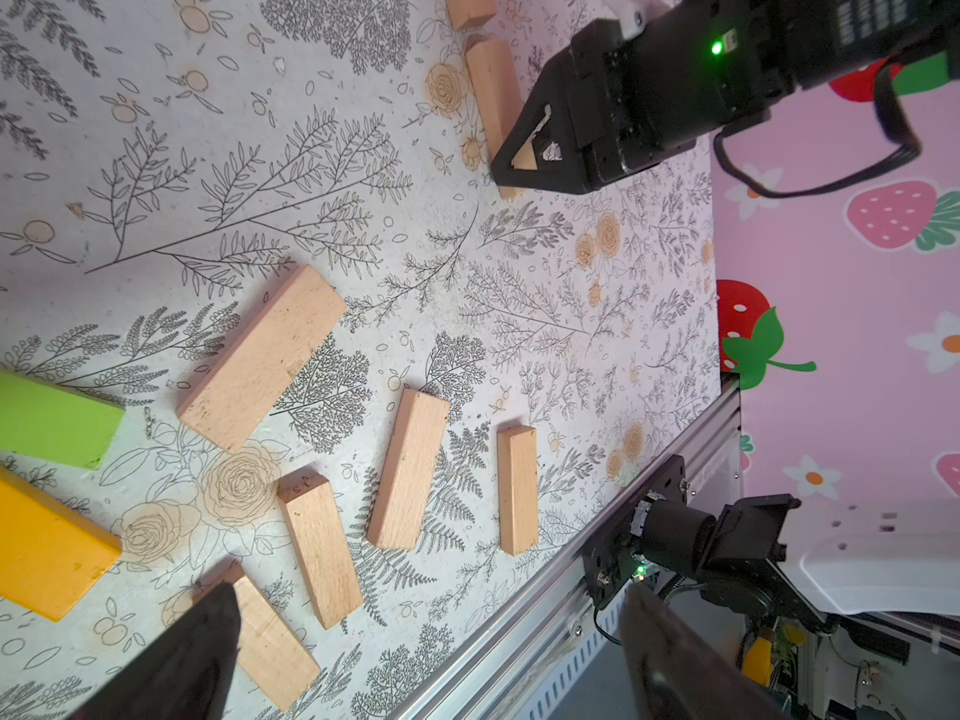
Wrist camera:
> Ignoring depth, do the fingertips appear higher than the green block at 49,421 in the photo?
no
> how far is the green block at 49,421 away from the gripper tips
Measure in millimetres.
156 mm
